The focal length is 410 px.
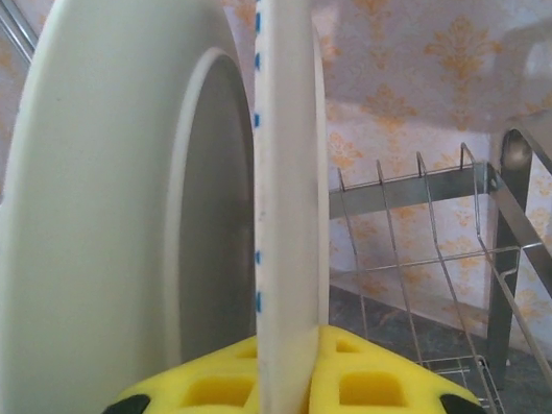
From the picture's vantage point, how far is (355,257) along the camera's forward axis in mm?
591

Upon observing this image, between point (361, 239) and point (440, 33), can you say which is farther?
point (361, 239)

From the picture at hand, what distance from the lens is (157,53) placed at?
93 millimetres

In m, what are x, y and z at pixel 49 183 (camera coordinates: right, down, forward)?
(-0.037, -0.004, 0.068)

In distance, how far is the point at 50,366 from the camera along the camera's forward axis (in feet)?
0.223

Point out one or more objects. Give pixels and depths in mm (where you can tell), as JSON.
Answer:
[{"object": "rack", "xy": [423, 210]}, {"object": "plate", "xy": [287, 157], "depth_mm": 64}]

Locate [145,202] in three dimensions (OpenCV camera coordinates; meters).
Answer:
(-0.028, -0.001, 0.088)

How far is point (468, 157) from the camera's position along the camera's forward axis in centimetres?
37.9

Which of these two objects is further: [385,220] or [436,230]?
[385,220]

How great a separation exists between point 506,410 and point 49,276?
0.521 m

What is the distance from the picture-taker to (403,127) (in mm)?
402

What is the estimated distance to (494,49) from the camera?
303 mm

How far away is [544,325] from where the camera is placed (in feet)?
1.542

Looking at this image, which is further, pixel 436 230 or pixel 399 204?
pixel 436 230

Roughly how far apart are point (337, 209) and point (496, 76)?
167mm

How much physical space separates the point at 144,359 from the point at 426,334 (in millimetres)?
564

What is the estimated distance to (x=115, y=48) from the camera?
81mm

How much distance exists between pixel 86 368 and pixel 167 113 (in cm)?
5.6
